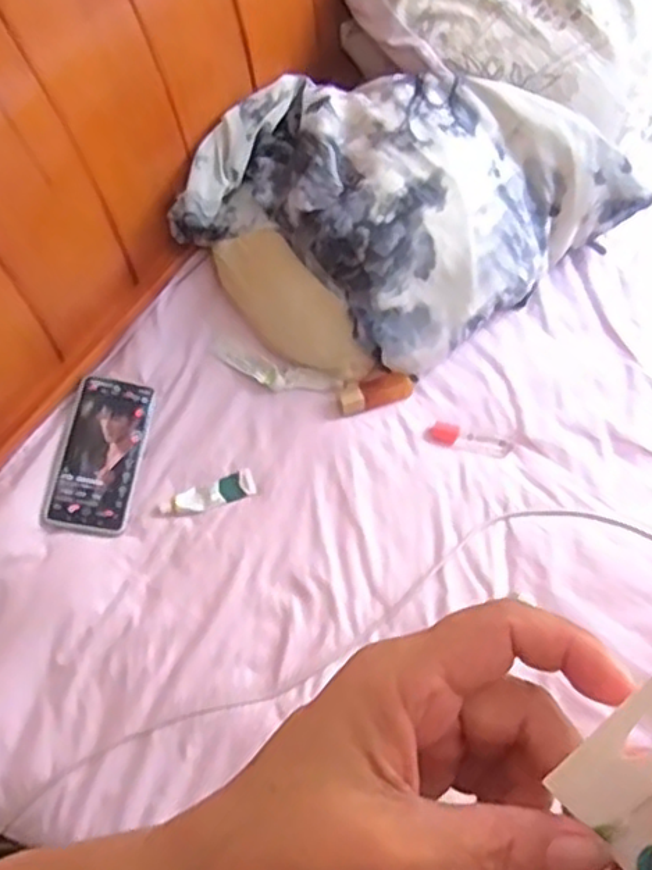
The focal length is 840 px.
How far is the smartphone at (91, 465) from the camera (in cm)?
84.7
